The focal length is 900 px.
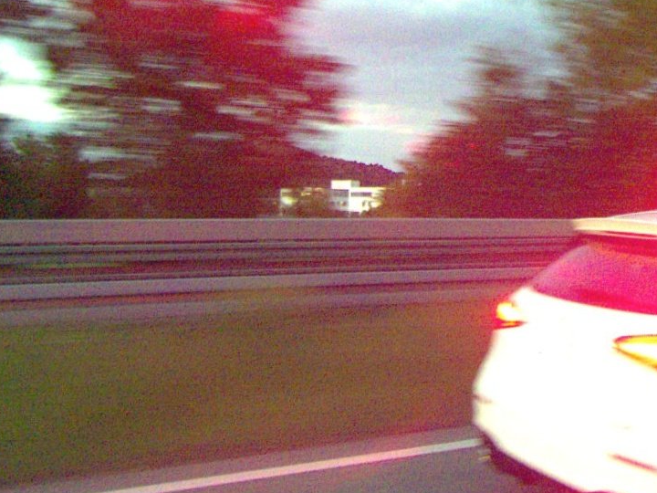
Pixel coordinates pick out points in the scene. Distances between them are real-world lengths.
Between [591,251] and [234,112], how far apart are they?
62.1 feet

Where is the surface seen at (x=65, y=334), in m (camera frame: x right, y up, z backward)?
(-1.71, -0.55, -6.48)

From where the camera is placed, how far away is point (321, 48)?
2169 cm

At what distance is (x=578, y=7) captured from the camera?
23244 millimetres

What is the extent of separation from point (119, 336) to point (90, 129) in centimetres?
1396

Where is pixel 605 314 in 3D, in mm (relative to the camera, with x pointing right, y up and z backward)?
(878, -212, -2772)

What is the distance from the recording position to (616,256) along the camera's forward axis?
295 centimetres

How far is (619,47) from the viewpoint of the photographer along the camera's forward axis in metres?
26.1

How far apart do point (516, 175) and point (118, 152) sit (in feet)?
36.2

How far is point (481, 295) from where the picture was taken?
2.78 m

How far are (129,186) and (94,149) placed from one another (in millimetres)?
2151

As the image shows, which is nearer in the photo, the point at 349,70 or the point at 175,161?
the point at 175,161

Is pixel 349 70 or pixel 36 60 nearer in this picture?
pixel 36 60

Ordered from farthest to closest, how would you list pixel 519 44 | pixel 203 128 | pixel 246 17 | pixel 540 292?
pixel 519 44 > pixel 203 128 > pixel 246 17 > pixel 540 292

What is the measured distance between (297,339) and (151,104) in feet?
45.6

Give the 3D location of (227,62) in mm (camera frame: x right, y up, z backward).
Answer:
(-2132, 3892, -20274)

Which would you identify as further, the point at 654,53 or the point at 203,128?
the point at 654,53

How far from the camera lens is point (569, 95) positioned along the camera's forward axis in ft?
77.7

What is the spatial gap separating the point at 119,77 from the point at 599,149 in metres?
12.8

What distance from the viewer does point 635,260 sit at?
2.93m

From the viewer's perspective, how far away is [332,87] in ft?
70.6

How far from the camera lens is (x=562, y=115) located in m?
23.0

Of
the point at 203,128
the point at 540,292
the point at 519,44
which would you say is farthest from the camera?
the point at 519,44
